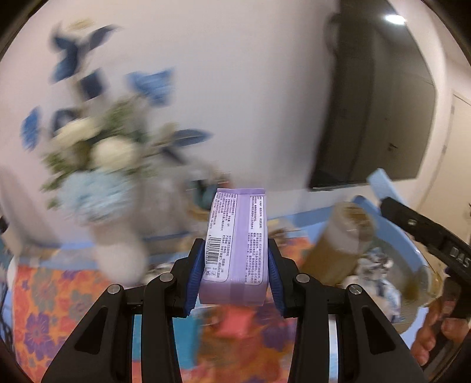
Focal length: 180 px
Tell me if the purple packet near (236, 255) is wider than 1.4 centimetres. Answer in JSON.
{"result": true}

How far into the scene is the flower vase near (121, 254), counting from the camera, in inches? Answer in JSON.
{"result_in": 8.5}

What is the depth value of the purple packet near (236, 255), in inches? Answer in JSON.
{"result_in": 3.7}

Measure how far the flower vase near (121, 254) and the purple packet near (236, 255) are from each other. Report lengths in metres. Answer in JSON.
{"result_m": 0.209}

